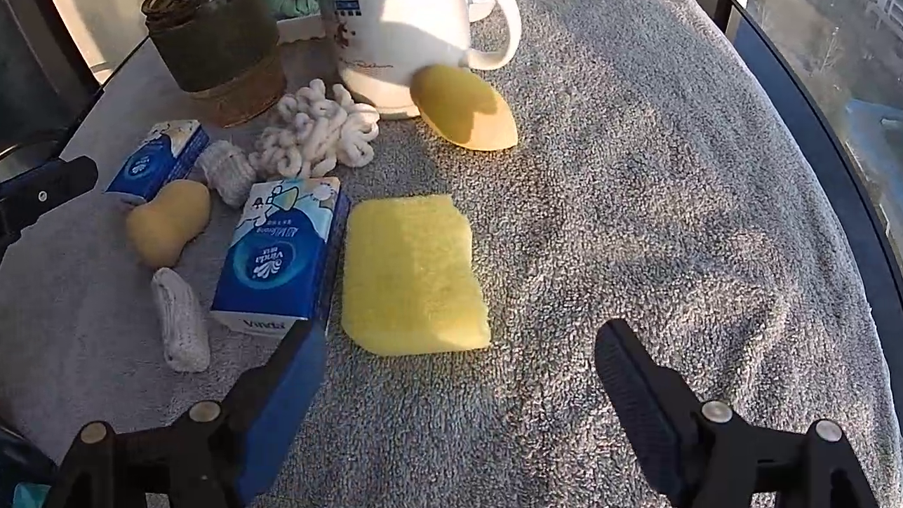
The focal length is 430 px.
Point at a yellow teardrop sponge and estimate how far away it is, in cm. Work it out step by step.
Location: (464, 107)
Opposite edges: (422, 68), (504, 150)
Size in the image = sqrt((504 - 422)^2 + (150 - 68)^2) = 116 px
Physical size ≈ 6.4 cm
Distance = focal length * physical size / size in the image = 430 * 6.4 / 116 = 23.7 cm
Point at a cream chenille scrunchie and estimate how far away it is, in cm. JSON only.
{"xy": [316, 136], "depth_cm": 21.5}
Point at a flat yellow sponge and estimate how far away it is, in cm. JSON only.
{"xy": [412, 273], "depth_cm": 16.7}
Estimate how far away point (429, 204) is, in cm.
18.5
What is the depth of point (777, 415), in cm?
13.0
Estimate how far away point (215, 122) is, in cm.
28.3
